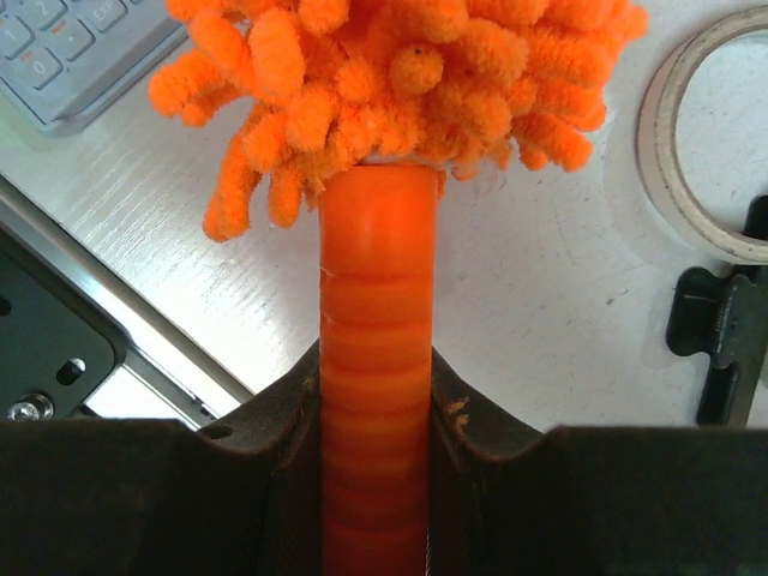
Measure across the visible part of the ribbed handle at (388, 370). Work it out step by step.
Actual span ≈ 2.2 cm
Opposite edges: (321, 370), (430, 370)
Span in pixels = 430 − 321 = 109 px
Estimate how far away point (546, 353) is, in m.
0.190
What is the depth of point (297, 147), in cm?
7.7
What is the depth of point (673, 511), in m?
0.032
